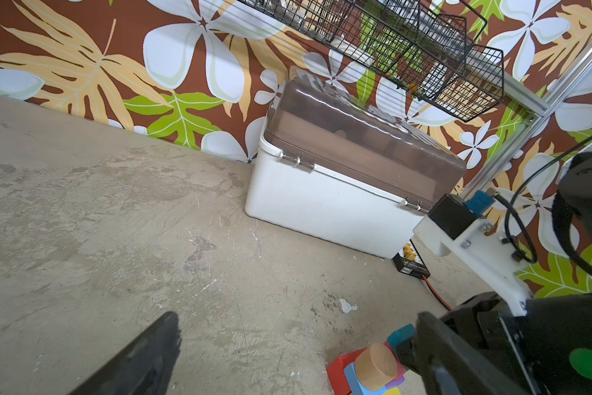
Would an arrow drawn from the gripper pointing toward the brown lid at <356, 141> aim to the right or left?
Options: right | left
right
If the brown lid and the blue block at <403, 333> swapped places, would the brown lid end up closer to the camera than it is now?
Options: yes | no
yes
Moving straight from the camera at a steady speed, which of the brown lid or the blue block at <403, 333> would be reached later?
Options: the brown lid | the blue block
the brown lid
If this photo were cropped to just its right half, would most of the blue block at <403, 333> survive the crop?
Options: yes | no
yes
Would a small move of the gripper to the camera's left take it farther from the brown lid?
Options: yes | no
yes
